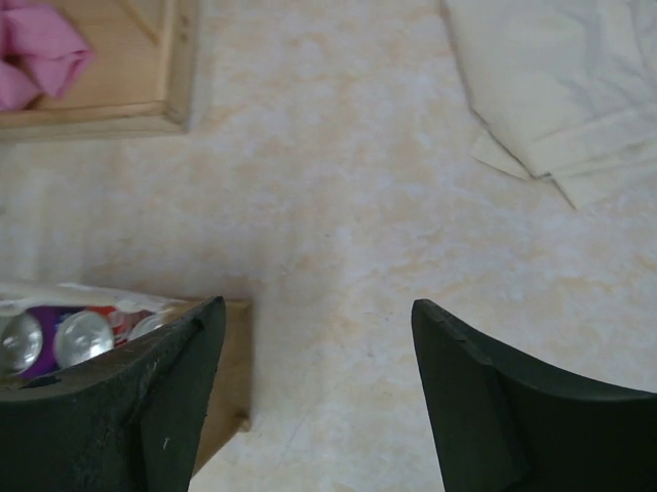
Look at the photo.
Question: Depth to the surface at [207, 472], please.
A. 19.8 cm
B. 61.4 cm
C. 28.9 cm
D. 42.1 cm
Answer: D

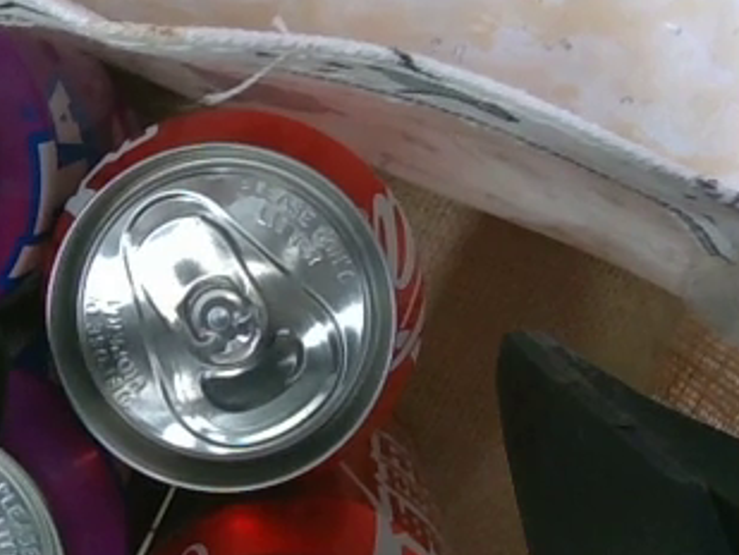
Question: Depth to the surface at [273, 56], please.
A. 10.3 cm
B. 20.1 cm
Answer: A

